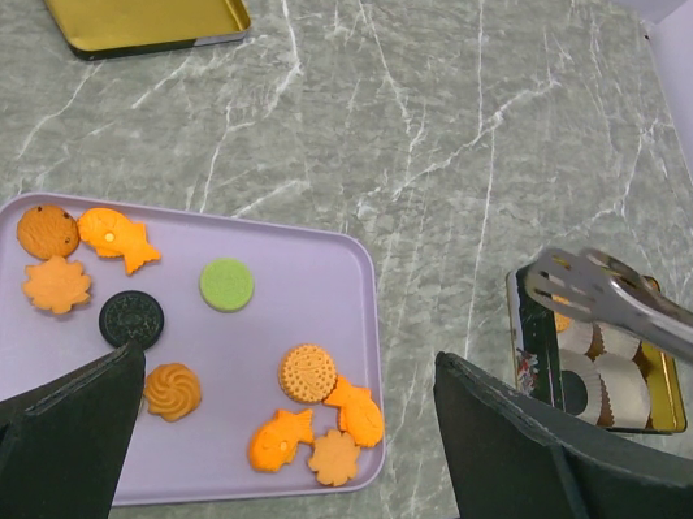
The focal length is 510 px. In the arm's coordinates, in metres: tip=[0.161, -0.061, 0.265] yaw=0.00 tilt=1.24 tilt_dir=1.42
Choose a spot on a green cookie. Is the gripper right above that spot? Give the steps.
Green cookie: pixel (226, 282)
Where the gripper would land: (162, 426)
Gap right in the image ~ 0.038 m
Gap up in the image ~ 0.115 m
Image right, in the arm's axes = (cos(yaw), sin(yaw)) = (cos(0.00), sin(0.00)) = (1.000, 0.000)
Image up, in the arm's axes = (-sin(yaw), cos(yaw)) = (0.000, 1.000)
Move = gap right * image right + gap up * image up = 0.038 * (1.000, 0.000) + 0.115 * (0.000, 1.000) = (0.038, 0.115) m
New position = tip + move = (0.161, -0.061) + (0.038, 0.115) = (0.199, 0.054) m
Length of the move = sqrt(0.038**2 + 0.115**2) = 0.121 m
Lined up (within 0.02 m)? 0.121 >= 0.02, so no
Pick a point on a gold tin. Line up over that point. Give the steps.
Gold tin: pixel (533, 334)
Where the gripper would land: (162, 426)
Gap right in the image ~ 0.343 m
Gap up in the image ~ 0.100 m
Image right, in the arm's axes = (cos(yaw), sin(yaw)) = (cos(0.00), sin(0.00)) = (1.000, 0.000)
Image up, in the arm's axes = (-sin(yaw), cos(yaw)) = (0.000, 1.000)
Move = gap right * image right + gap up * image up = 0.343 * (1.000, 0.000) + 0.100 * (0.000, 1.000) = (0.343, 0.100) m
New position = tip + move = (0.161, -0.061) + (0.343, 0.100) = (0.504, 0.039) m
Length of the move = sqrt(0.343**2 + 0.100**2) = 0.357 m
Lined up before the move (within 0.02 m)? 0.357 >= 0.02, so no
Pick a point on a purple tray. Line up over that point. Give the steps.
Purple tray: pixel (313, 297)
Where the gripper would land: (162, 426)
Gap right in the image ~ 0.118 m
Gap up in the image ~ 0.115 m
Image right, in the arm's axes = (cos(yaw), sin(yaw)) = (cos(0.00), sin(0.00)) = (1.000, 0.000)
Image up, in the arm's axes = (-sin(yaw), cos(yaw)) = (0.000, 1.000)
Move = gap right * image right + gap up * image up = 0.118 * (1.000, 0.000) + 0.115 * (0.000, 1.000) = (0.118, 0.115) m
New position = tip + move = (0.161, -0.061) + (0.118, 0.115) = (0.279, 0.054) m
Length of the move = sqrt(0.118**2 + 0.115**2) = 0.165 m
Lined up before the move (within 0.02 m)? 0.165 >= 0.02, so no
